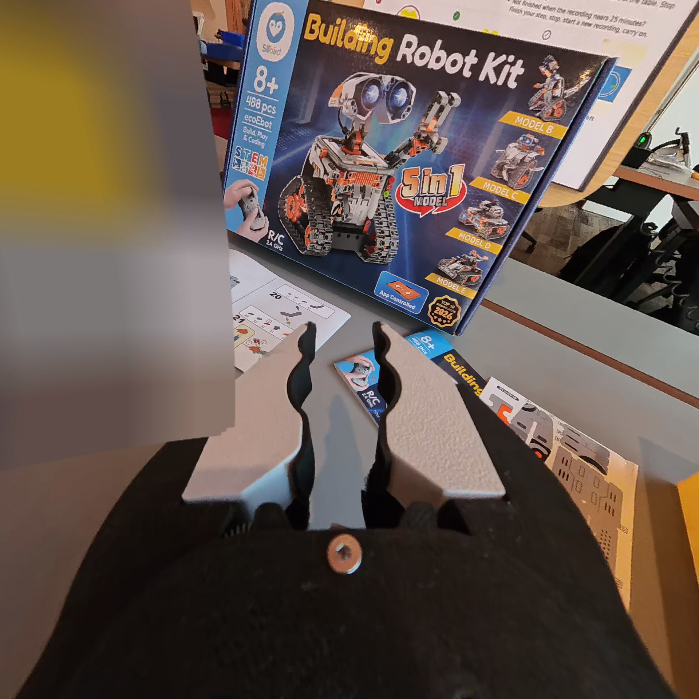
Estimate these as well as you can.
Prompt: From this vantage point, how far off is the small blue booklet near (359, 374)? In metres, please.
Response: 0.261 metres or so.

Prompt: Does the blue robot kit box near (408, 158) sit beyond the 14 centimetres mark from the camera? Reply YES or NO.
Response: YES

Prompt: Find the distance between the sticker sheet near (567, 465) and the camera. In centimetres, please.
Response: That's 23.5 centimetres.

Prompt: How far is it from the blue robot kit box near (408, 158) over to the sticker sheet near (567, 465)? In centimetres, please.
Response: Around 29.2 centimetres, point to point.

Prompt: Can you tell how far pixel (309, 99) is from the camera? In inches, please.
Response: About 11.2 inches from the camera.

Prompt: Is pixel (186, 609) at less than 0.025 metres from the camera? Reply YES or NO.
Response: NO

